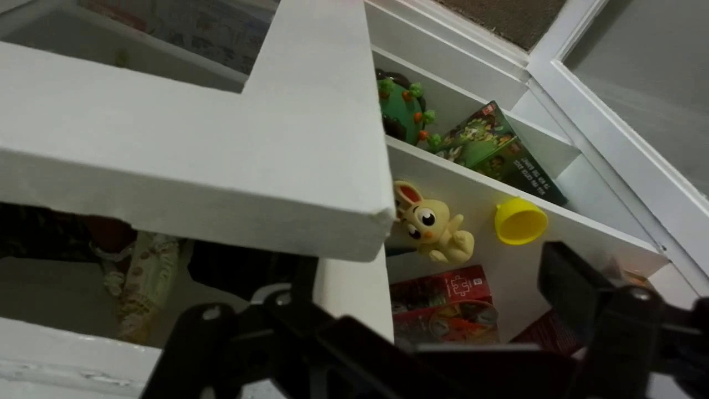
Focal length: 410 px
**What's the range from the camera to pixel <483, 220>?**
513 millimetres

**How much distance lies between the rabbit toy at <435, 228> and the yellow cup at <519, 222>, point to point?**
111 millimetres

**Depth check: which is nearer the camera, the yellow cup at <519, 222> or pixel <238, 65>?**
the yellow cup at <519, 222>

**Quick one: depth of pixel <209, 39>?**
582 millimetres

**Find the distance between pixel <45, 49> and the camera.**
355 millimetres

